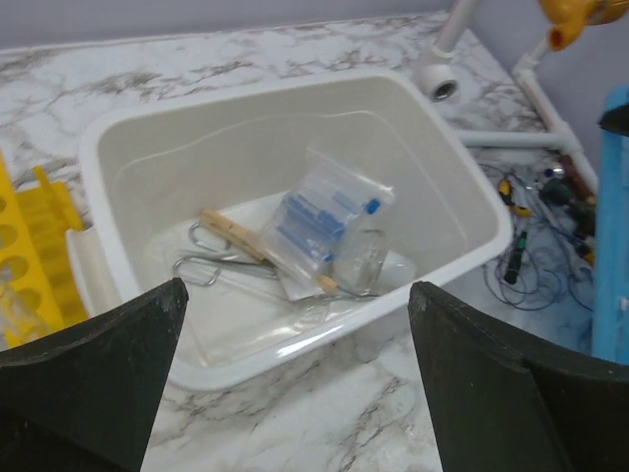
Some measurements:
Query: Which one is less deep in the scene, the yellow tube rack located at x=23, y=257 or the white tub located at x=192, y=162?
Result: Should be the yellow tube rack.
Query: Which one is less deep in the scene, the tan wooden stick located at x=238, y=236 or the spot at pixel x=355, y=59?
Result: Should be the tan wooden stick located at x=238, y=236.
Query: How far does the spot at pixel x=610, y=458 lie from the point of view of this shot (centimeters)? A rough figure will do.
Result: 5 cm.
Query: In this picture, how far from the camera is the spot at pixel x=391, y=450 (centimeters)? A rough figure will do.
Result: That's 41 cm.
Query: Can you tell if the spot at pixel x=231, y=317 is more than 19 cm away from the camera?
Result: Yes
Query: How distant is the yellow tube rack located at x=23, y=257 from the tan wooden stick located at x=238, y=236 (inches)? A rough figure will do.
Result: ~8 in
